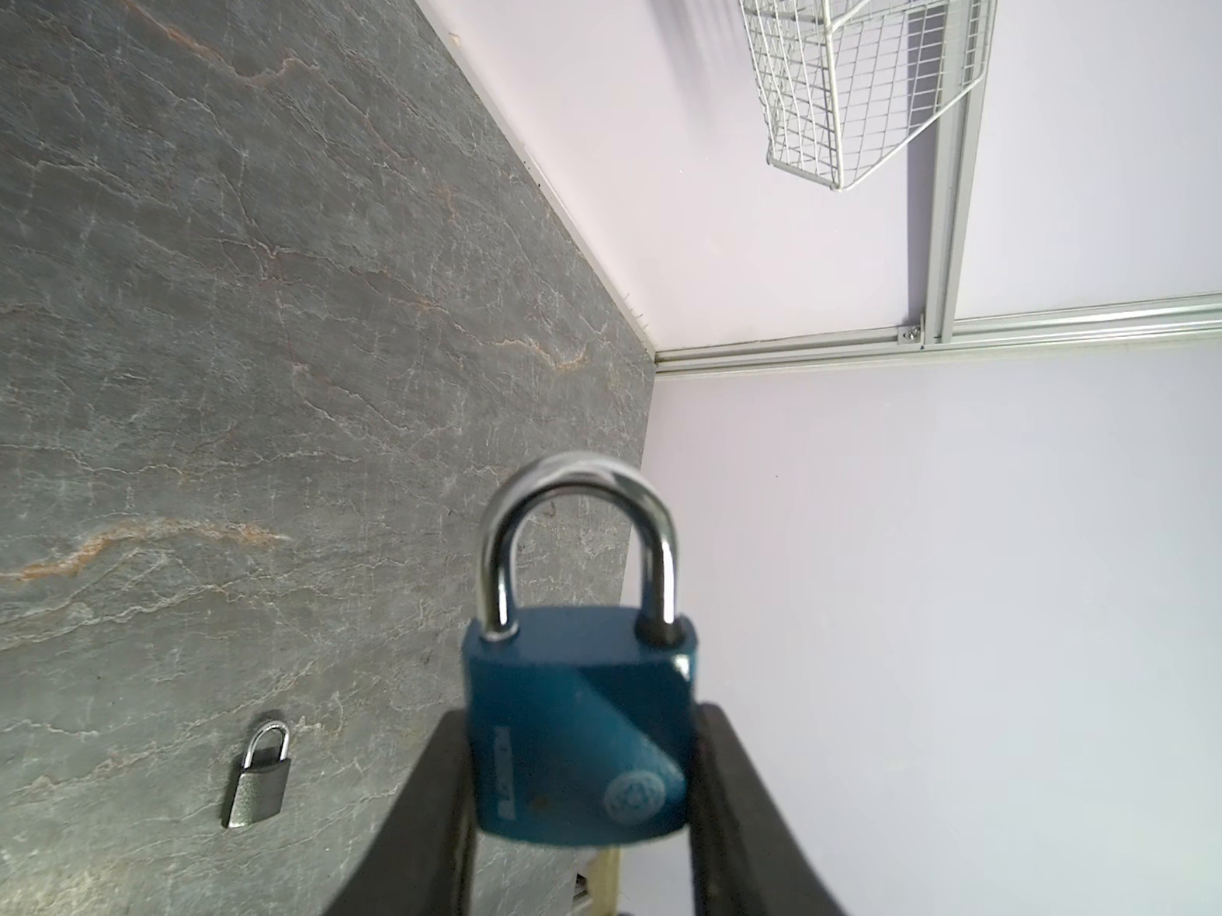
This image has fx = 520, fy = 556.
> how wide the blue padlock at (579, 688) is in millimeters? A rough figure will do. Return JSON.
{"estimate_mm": 36}
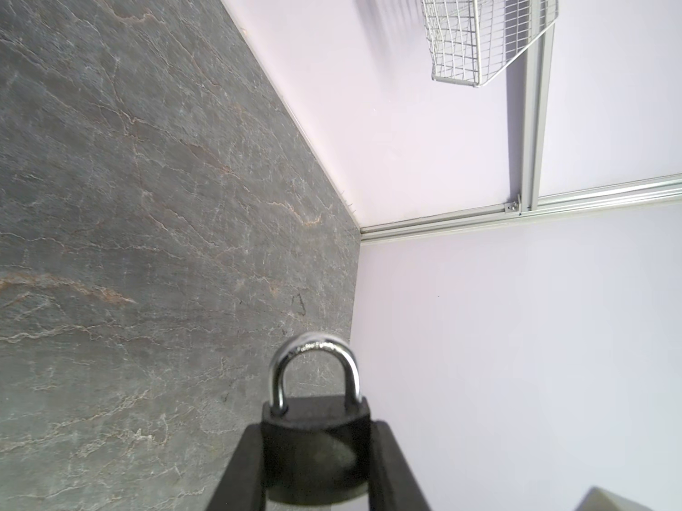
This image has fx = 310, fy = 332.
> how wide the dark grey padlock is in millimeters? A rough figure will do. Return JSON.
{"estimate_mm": 31}
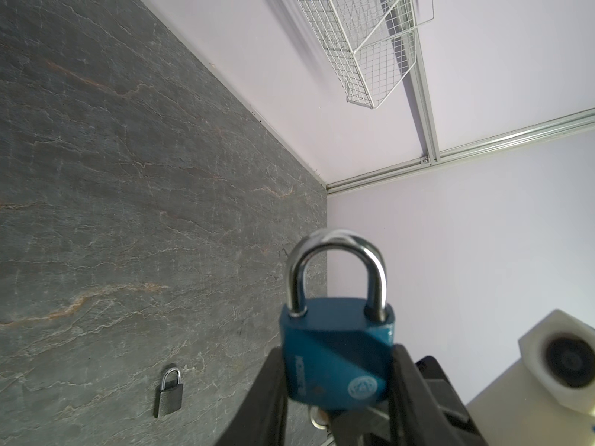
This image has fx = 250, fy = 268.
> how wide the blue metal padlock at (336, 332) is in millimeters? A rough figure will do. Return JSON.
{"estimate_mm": 37}
